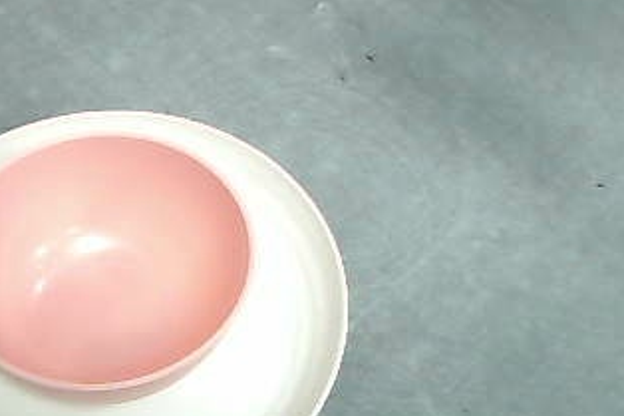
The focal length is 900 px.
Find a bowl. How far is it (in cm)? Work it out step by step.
Location: (98, 255)
Edges: (98, 136), (98, 389)
Size in the image = 389 - 136 = 253 px
Physical size ~ 10.9 cm
Distance = focal length * physical size / size in the image = 900 * 10.9 / 253 = 38.8 cm
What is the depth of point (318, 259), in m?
0.43
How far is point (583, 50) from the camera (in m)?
0.56
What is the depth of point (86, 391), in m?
0.35
